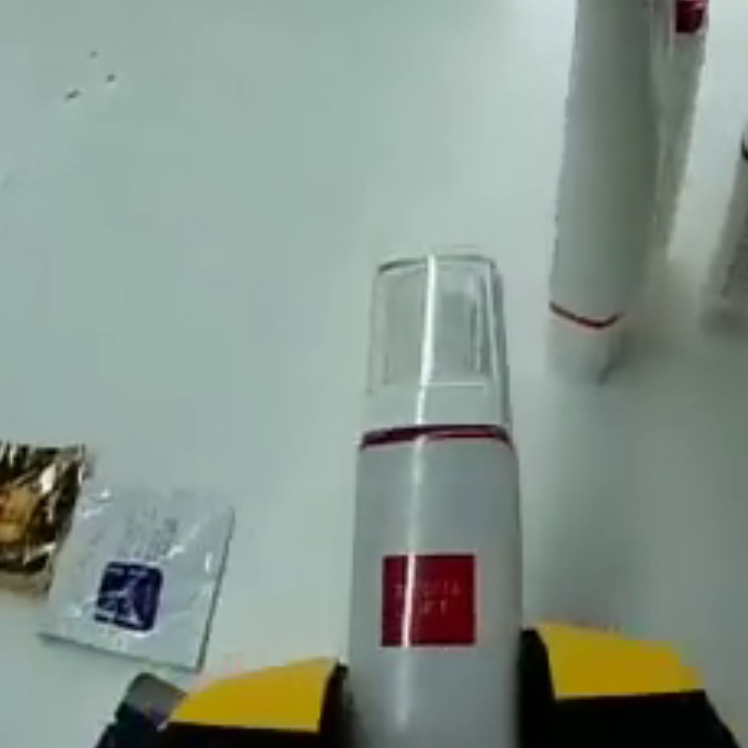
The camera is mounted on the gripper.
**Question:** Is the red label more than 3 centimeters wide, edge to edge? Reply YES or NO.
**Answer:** NO

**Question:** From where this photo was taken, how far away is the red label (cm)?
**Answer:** roughly 9.9 centimeters

